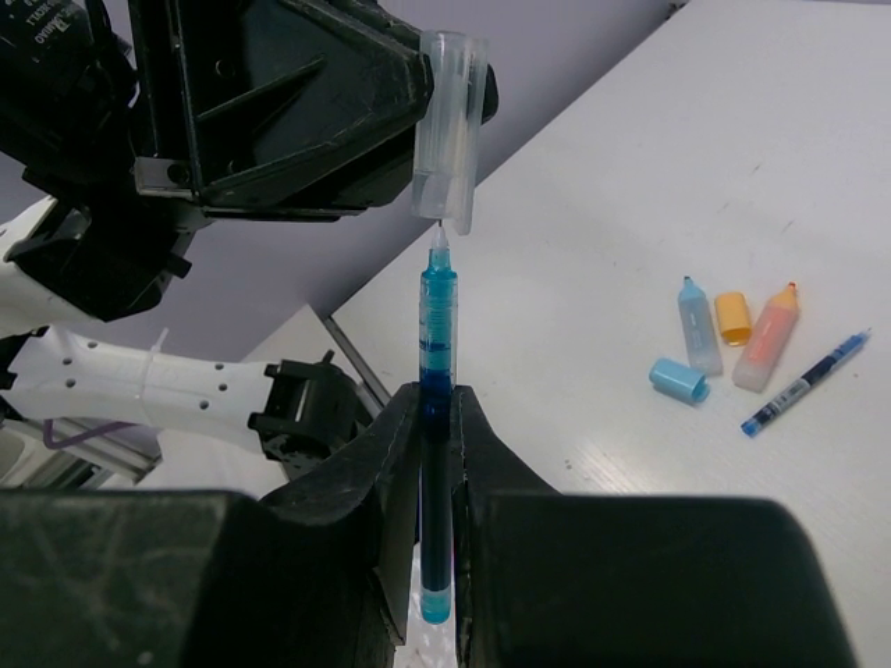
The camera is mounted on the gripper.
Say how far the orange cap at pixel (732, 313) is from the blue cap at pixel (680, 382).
around 3 inches
